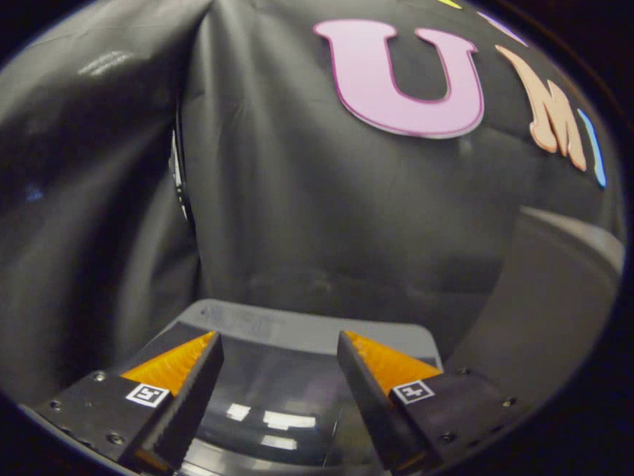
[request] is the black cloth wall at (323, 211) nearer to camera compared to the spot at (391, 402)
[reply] No.
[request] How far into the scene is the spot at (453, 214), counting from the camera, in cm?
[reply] About 27.5 centimeters.
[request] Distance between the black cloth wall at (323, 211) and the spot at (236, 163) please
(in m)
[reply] About 0.135 meters.
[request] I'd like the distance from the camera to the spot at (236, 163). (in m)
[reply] About 0.283 meters.
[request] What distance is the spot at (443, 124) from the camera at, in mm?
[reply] About 231 millimeters.
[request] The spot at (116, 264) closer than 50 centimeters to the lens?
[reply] Yes.
